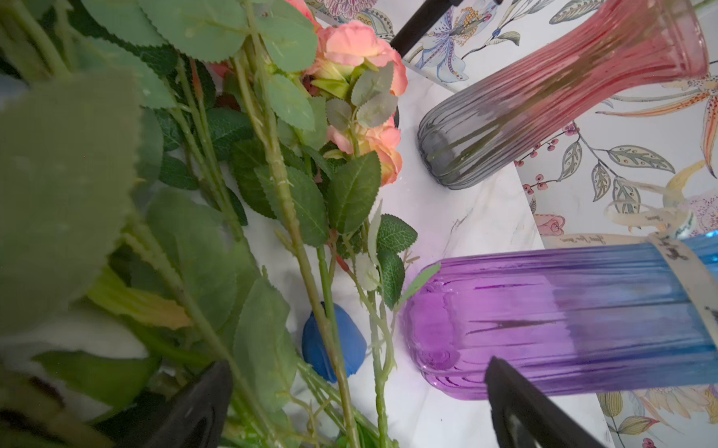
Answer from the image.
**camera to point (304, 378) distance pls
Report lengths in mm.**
approximately 145 millimetres

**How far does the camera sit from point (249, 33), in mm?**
approximately 114 millimetres

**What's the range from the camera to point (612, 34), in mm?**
approximately 203 millimetres

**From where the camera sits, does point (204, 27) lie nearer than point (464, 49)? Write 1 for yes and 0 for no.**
1

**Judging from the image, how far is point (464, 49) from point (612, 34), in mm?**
approximately 252 millimetres

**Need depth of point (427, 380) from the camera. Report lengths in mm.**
approximately 218 millimetres

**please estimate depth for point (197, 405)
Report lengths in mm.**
approximately 77 millimetres

